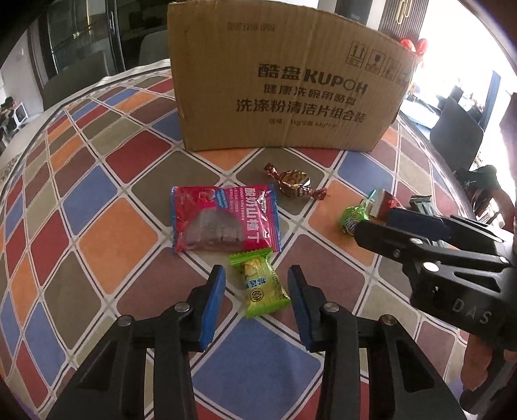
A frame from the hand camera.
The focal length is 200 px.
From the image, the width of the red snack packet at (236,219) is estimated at 47mm.
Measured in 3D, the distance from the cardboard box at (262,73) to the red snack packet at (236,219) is 115mm.
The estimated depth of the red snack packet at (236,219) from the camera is 139mm.
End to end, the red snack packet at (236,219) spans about 80mm.
